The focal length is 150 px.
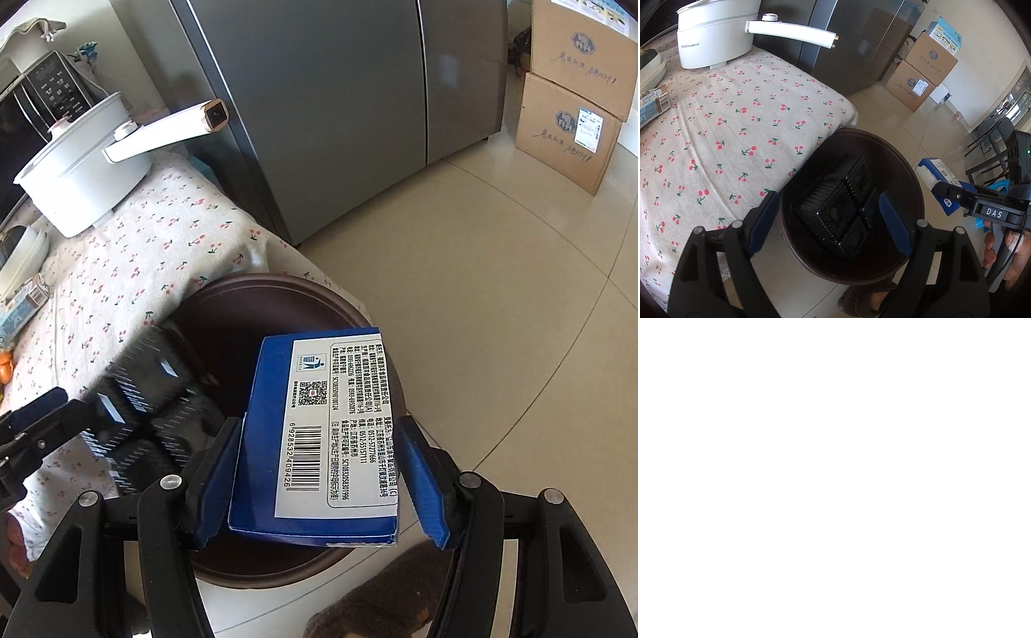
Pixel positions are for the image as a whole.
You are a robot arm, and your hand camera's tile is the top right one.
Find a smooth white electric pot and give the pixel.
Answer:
(713, 37)

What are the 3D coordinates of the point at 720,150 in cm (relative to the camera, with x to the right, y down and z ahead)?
(-12.8, -0.4, 14.3)

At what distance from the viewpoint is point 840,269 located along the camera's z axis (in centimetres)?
16.3

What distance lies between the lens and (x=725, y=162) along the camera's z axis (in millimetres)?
139

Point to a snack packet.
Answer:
(654, 104)

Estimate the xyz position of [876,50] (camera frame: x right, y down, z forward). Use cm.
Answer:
(24.1, -51.8, 59.8)

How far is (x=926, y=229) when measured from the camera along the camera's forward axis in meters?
0.062

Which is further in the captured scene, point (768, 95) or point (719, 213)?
point (768, 95)

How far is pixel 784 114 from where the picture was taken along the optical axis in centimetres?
20.4

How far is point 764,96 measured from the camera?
21.5 centimetres

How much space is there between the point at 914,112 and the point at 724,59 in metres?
1.248

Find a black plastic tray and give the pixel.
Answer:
[835,210]

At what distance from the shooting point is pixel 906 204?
10.47 inches

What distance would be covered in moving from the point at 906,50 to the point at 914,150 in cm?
162.3

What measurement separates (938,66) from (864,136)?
1035 mm

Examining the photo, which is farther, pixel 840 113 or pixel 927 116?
pixel 927 116

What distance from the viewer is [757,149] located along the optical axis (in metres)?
0.162

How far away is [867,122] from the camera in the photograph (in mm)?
753

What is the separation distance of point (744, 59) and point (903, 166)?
433mm

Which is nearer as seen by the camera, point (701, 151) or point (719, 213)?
point (719, 213)
